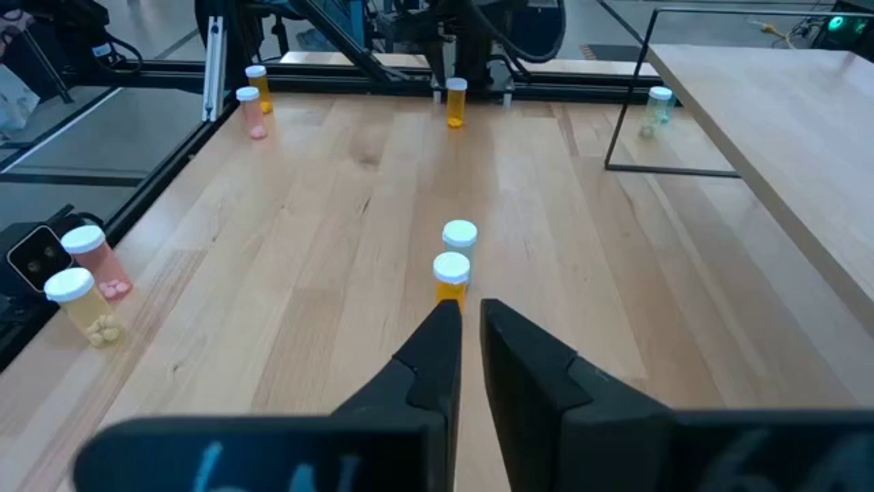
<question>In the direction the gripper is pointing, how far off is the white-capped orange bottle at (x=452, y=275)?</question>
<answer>~190mm</answer>
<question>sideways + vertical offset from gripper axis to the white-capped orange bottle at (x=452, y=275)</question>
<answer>right 1mm and down 76mm</answer>
